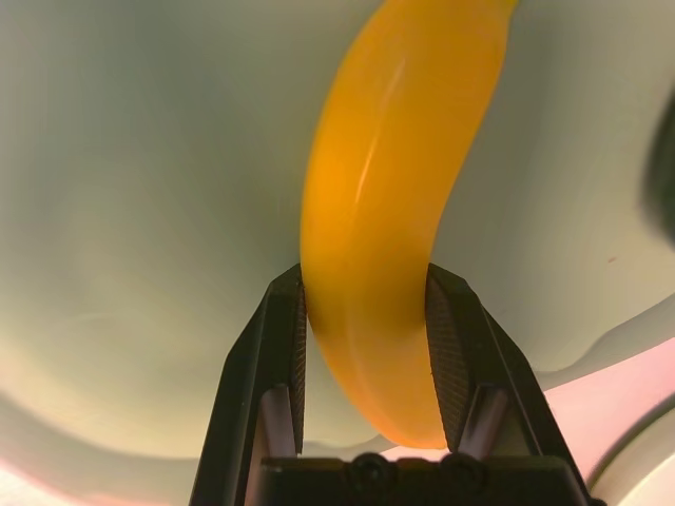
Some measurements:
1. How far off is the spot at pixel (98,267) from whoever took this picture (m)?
0.121 m
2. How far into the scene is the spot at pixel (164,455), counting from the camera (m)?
0.160 m
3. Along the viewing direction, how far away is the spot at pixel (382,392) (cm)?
12.7 cm
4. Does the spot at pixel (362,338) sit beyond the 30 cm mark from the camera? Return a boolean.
false
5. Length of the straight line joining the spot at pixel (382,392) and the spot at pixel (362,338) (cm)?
2.5 cm
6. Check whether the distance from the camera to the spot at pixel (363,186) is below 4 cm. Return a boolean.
false
